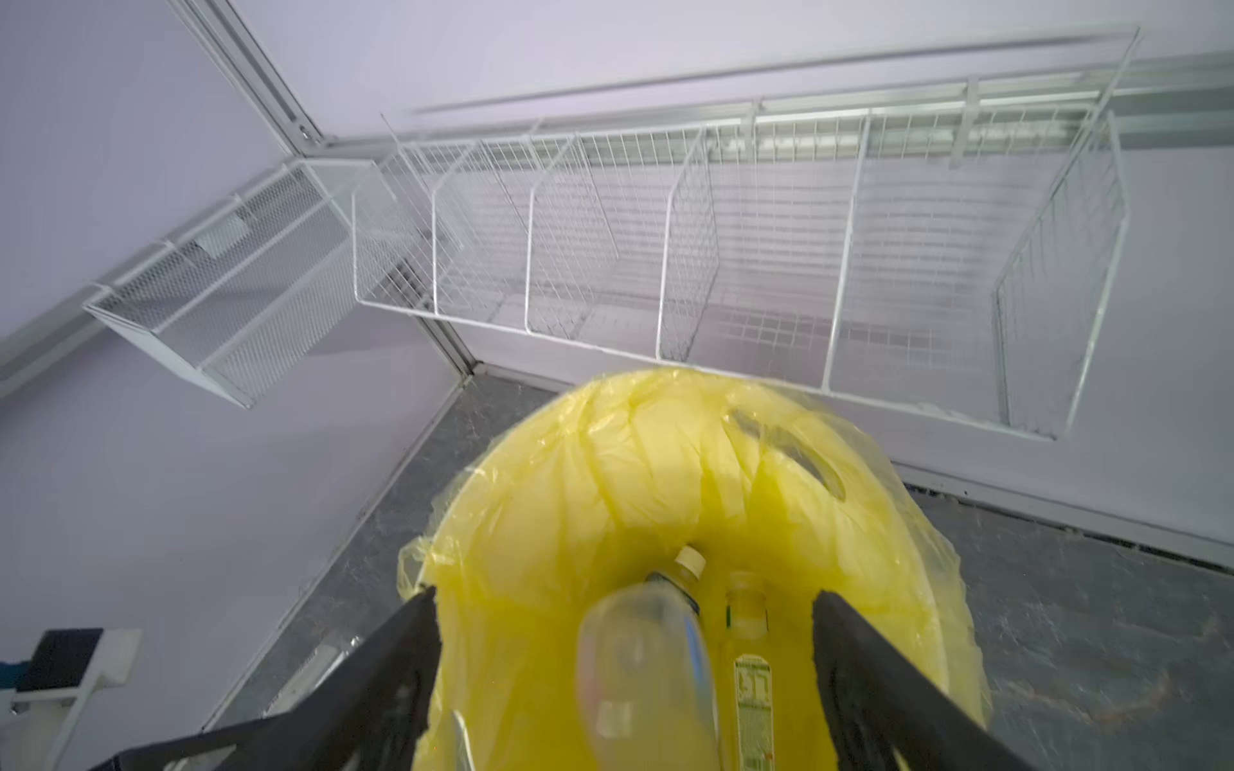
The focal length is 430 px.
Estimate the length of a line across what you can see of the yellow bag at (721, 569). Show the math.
Physical span ≈ 27.6 cm
Endpoints: (399, 569), (957, 569)
Span in pixels = 957 - 399 = 558 px
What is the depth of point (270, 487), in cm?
60.4
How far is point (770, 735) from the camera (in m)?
0.348
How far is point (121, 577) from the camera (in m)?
0.490
